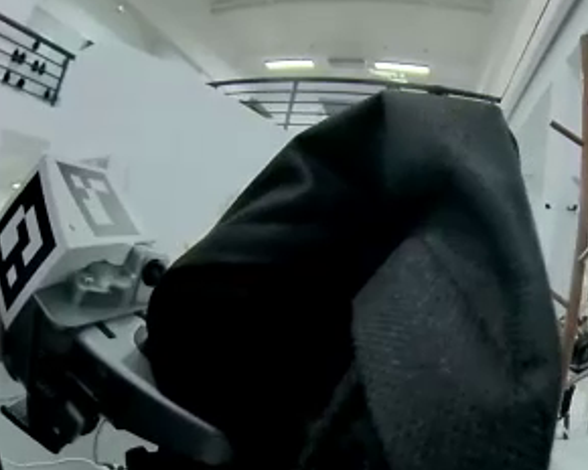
[request] Give the 3D distance separating the point at x=574, y=223 and the point at x=544, y=47. (Unit: metres)
[reply] 1.30
[request] I want to know how far the point at x=317, y=92 is from the camera. (Unit: metres)
[reply] 4.52
[request] Estimate the distance between the camera and the pole at x=586, y=205. (Unit: metres)
(Use 'NOT_FOUND' if it's out of view.)
[reply] 0.48
